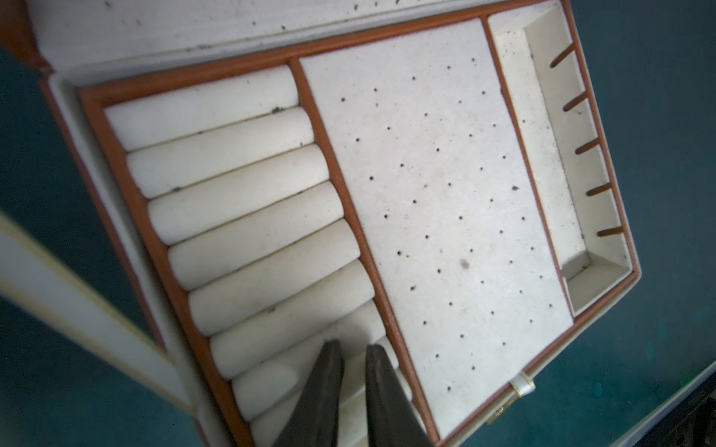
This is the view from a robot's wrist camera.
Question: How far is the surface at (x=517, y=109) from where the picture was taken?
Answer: about 5.5in

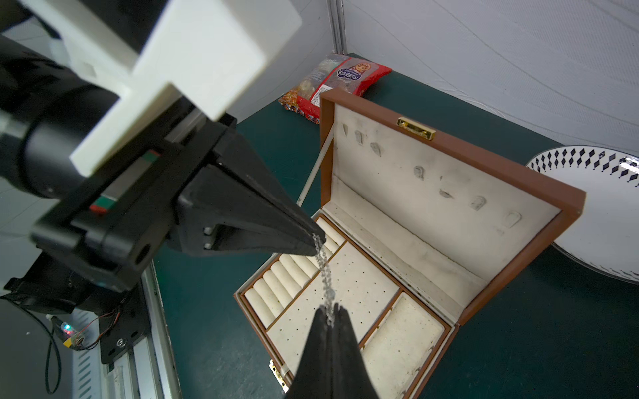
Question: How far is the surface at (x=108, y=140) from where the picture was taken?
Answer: about 2.7in

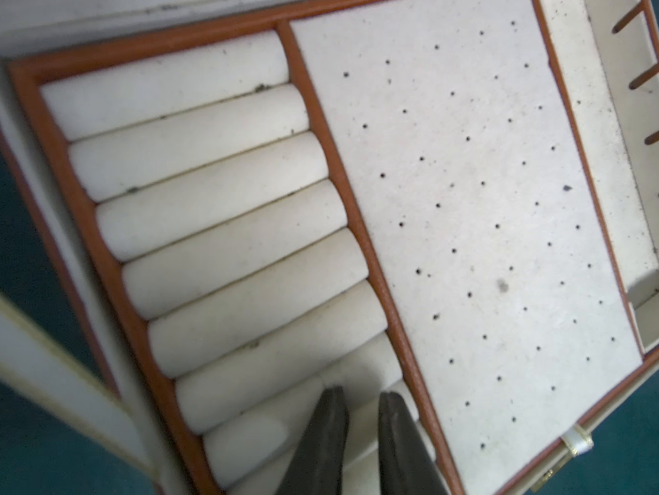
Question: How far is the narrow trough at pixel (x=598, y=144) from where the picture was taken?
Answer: about 5.2in

